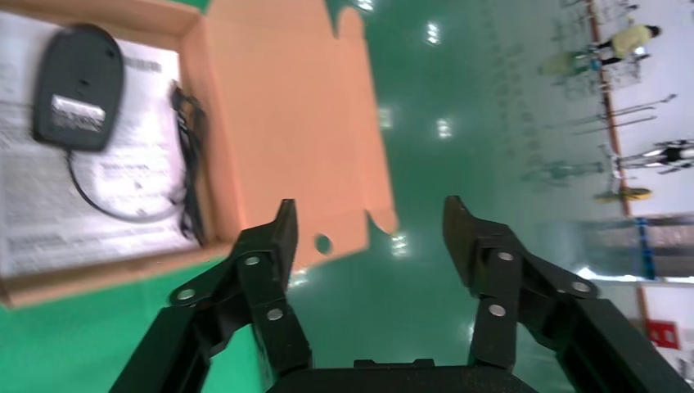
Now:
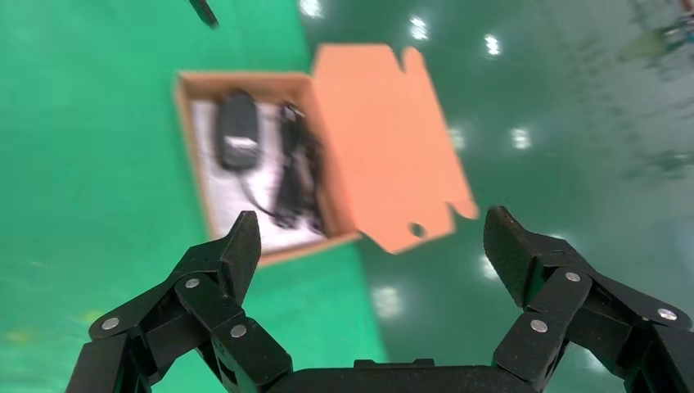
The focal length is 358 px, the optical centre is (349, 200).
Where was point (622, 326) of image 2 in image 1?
on the gripper
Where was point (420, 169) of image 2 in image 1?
[337, 164]
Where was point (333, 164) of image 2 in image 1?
[219, 146]
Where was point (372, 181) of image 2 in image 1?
[273, 175]
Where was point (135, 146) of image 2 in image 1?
out of view
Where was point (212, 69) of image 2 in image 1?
out of view
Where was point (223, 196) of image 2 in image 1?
[27, 173]
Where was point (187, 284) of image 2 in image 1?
on the gripper
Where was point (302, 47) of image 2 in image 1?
out of view
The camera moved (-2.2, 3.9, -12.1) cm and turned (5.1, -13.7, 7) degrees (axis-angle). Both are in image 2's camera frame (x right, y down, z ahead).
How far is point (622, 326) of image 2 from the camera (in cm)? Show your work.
Match in image 1: it moves with the camera, so can't triangulate
Depth ≈ 9.1 cm
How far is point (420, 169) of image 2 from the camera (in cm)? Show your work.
Match in image 1: (337, 164)
Lens distortion: small
Corrected for the turn = (337, 164) rotated by (-5.1, 13.7, -7) degrees = (421, 192)
Parallax in y = 192 − 169 = 23 px
Pixels from centre = 192 − 200 = -8 px
Depth = (focal length × move down − pixels from centre × move ahead) ÷ parallax = (358 × 3.9 − (-8) × (-12.1)) ÷ 23 = (1396.2 − 96.8) ÷ 23 = 1299.4 ÷ 23 = 56.5 cm
